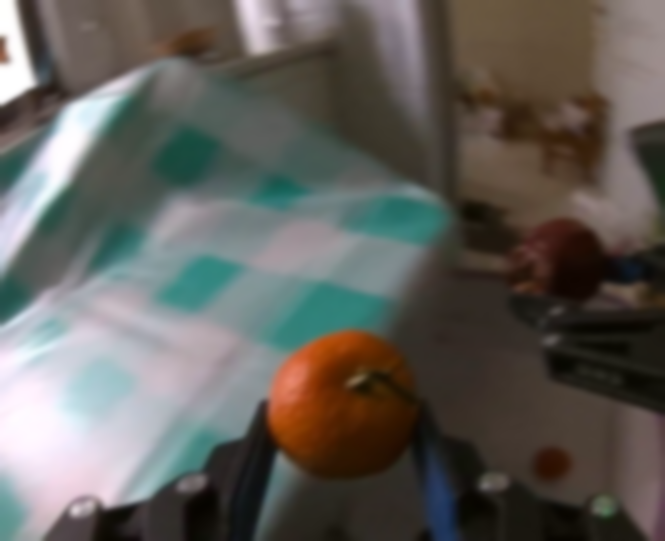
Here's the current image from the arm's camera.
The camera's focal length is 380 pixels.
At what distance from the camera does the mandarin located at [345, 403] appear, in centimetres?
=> ~9.1 cm
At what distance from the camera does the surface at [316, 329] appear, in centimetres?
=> ~20.5 cm
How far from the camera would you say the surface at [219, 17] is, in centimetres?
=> ~112.2 cm
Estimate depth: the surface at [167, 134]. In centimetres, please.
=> ~34.0 cm
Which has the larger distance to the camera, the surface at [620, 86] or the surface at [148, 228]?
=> the surface at [620, 86]
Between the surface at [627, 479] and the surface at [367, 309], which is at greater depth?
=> the surface at [627, 479]
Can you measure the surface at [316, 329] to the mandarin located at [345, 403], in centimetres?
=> ~11.4 cm
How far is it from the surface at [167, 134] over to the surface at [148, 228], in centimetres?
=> ~9.9 cm
